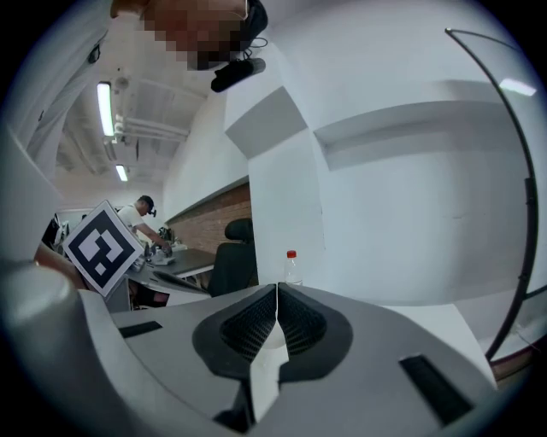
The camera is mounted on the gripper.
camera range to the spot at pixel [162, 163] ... 289 cm
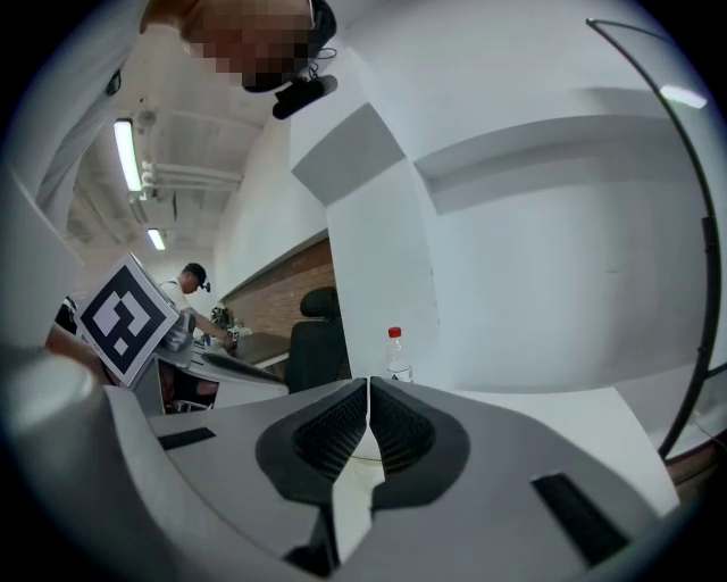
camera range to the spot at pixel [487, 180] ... 43 cm
